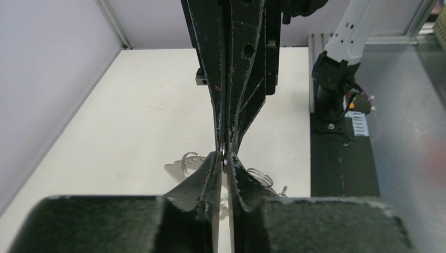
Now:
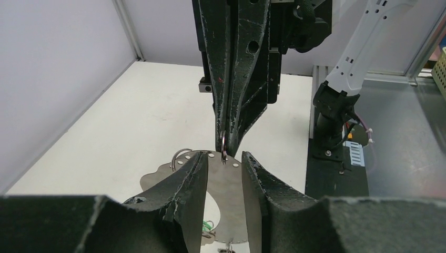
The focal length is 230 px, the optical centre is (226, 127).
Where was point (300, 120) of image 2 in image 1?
[299, 95]
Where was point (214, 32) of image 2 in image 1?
moved
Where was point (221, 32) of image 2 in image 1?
moved
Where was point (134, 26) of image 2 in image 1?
[115, 13]
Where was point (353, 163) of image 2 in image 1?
[356, 133]
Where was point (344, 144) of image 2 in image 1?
[346, 115]
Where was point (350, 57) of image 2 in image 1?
[350, 22]
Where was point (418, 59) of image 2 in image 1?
[418, 16]
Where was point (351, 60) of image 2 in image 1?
[351, 26]
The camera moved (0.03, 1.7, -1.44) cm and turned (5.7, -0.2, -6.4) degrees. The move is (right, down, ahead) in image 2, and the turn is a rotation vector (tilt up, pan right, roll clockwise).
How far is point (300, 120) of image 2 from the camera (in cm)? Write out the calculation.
Match in image 1: (299, 95)
Lens distortion: small
Without the rotation = (299, 95) rotated by (-5.7, 0.2, 6.4) degrees = (301, 126)
Parallax in y = 126 - 120 = 6 px, too small to triangulate
Estimated depth ~ 63.7 cm
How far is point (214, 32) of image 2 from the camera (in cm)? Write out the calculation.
Match in image 1: it moved, so can't triangulate
Estimated depth ~ 16.7 cm
